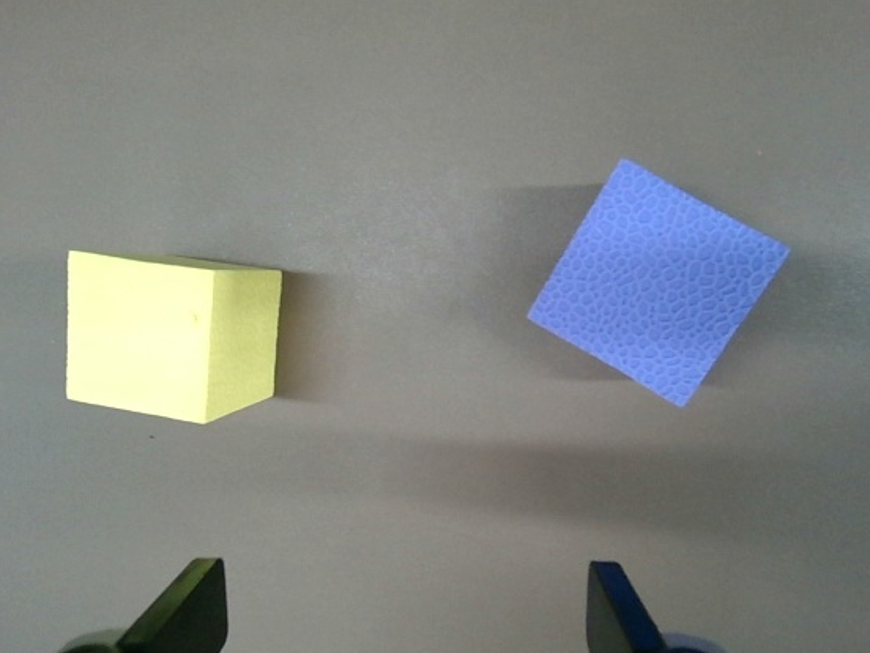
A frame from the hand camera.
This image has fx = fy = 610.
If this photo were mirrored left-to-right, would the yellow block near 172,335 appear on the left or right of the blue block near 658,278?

right

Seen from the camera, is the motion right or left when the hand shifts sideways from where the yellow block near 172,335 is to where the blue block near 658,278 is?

right

